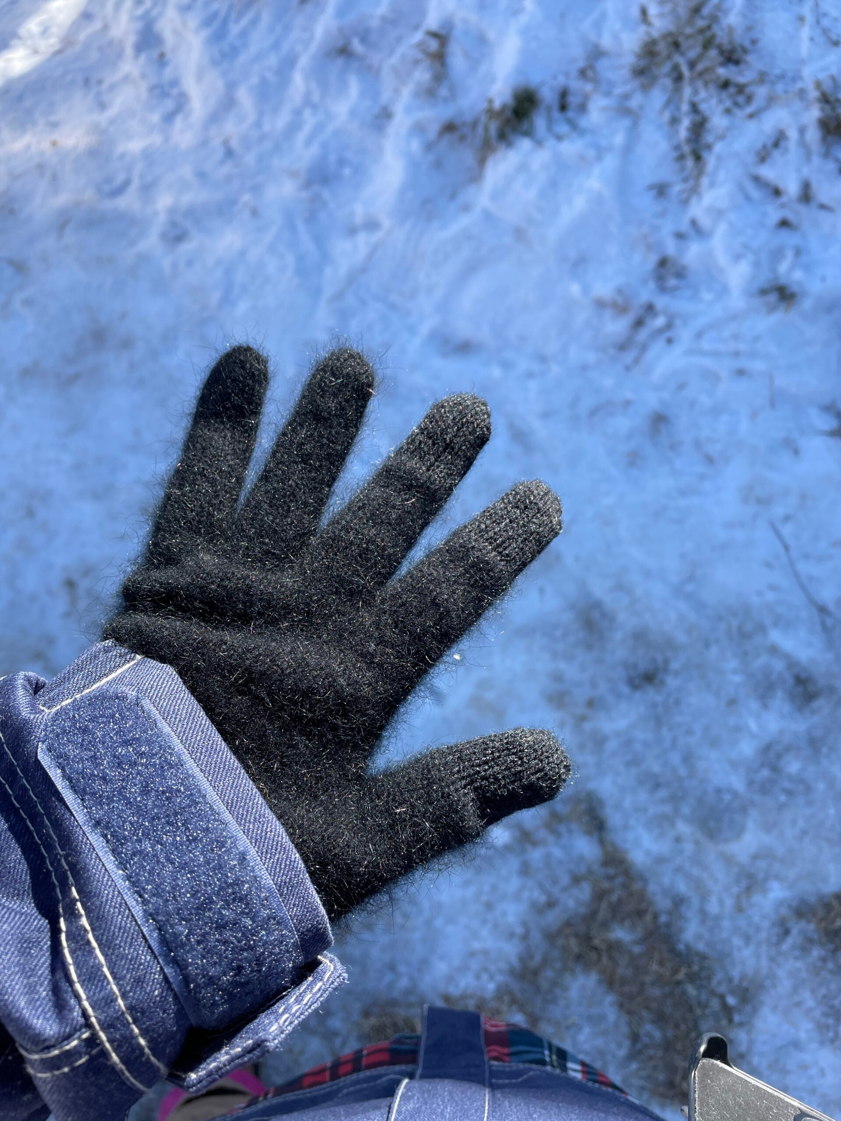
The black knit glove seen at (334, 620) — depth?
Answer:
approx. 359 mm
